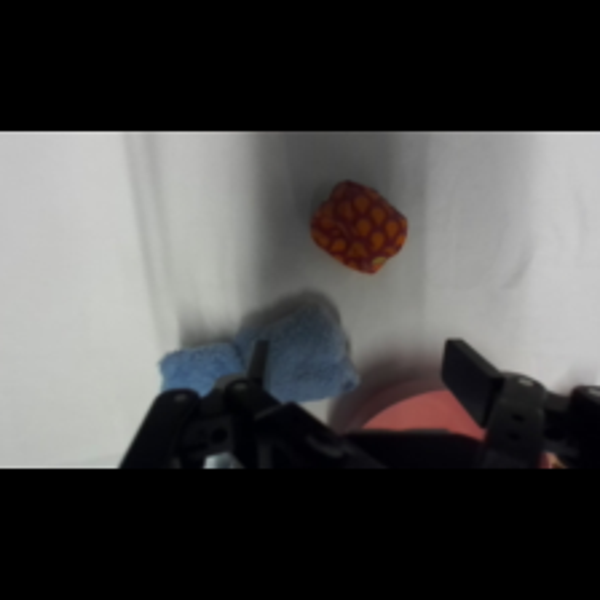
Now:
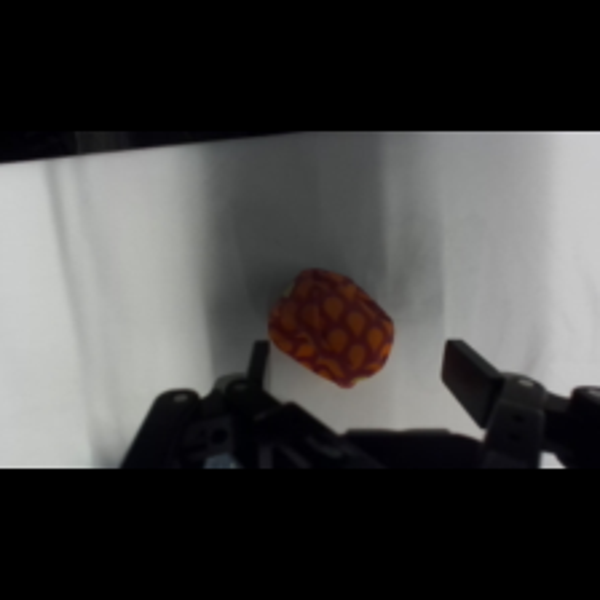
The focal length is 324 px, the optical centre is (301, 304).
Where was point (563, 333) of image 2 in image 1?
[553, 240]
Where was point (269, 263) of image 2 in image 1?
[311, 175]
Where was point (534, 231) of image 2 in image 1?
[533, 150]
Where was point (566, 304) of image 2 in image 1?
[557, 214]
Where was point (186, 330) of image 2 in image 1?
[246, 228]
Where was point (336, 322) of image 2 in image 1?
[362, 211]
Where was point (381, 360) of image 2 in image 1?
[395, 243]
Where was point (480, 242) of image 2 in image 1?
[485, 159]
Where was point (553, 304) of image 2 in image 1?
[545, 214]
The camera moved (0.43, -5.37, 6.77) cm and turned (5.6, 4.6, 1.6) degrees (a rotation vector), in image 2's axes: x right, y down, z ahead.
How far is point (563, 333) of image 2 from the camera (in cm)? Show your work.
Same point in image 1: (553, 240)
Lens distortion: small
Corrected for the turn = (553, 240) rotated by (-5.6, -4.6, -1.6) degrees = (509, 269)
Shift in y = 269 - 333 = -64 px
Pixels from centre = 269 - 304 = -35 px
Depth = (focal length * move down - pixels from centre * move ahead) / shift = (324 * (-5.37) - (-35) * 6.77) / (-64) = (-1739.88 - (-236.95)) / (-64) = -1502.93 / (-64) = 23.5 cm
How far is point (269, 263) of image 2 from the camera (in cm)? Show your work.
Same point in image 1: (311, 175)
Lens distortion: small
Corrected for the turn = (311, 175) rotated by (-5.6, -4.6, -1.6) degrees = (282, 210)
Shift in y = 210 - 263 = -53 px
Pixels from centre = 210 - 304 = -94 px
Depth = (focal length * move down - pixels from centre * move ahead) / shift = (324 * (-5.37) - (-94) * 6.77) / (-53) = (-1739.88 - (-636.38)) / (-53) = -1103.5 / (-53) = 20.8 cm
